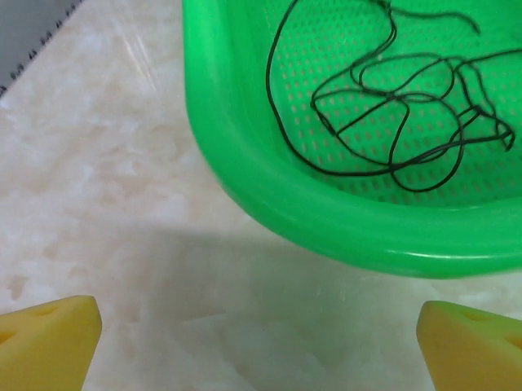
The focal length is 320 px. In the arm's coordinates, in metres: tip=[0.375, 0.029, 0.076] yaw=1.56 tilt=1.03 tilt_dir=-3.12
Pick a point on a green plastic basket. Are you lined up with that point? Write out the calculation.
Green plastic basket: at (459, 230)
Spot straight below the gripper: (265, 348)
Gap right in the picture ≈ 0.045 m
Gap up in the picture ≈ 0.009 m
Picture right, in the arm's axes = (cos(yaw), sin(yaw)) = (cos(1.56), sin(1.56)) = (0.011, 1.000)
Picture up, in the arm's axes = (-sin(yaw), cos(yaw)) = (-1.000, 0.011)
Move = gap right × picture right + gap up × picture up = 0.045 × (0.011, 1.000) + 0.009 × (-1.000, 0.011) = (-0.009, 0.045) m
Target = tip + move = (0.375, 0.029) + (-0.009, 0.045) = (0.366, 0.074) m
Length of the move = √((-0.009)² + 0.045²) = 0.046 m
Lined up (within 0.02 m)? 0.046 ≥ 0.02, so no
